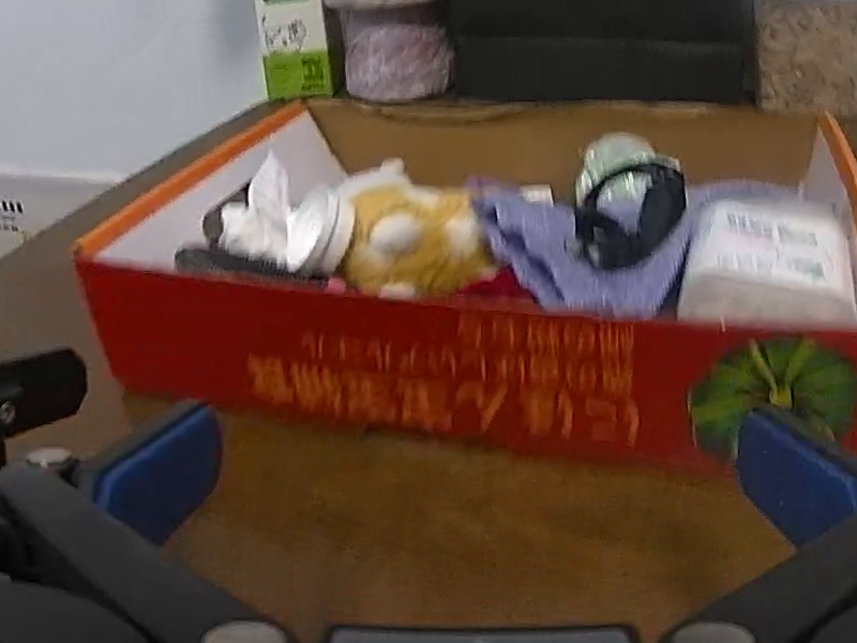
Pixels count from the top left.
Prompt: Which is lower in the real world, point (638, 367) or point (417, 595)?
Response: point (417, 595)

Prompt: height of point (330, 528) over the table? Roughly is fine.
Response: roughly 0 mm

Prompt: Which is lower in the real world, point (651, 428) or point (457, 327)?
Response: point (651, 428)

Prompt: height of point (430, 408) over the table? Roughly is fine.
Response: roughly 23 mm

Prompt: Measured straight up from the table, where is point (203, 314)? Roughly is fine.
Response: roughly 55 mm

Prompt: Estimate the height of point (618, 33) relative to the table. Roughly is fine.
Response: roughly 72 mm

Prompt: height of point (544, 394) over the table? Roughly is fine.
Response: roughly 36 mm

